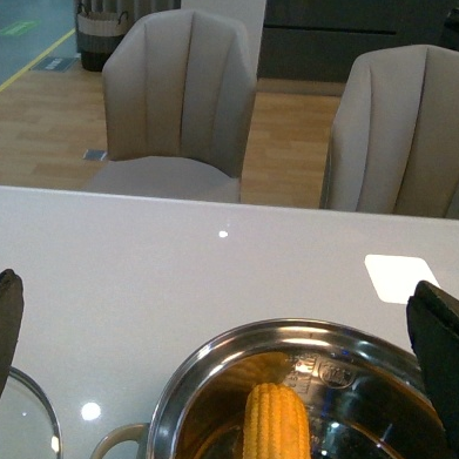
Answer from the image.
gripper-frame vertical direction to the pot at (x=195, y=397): Down.
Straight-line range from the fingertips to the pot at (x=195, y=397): 0.259 m.
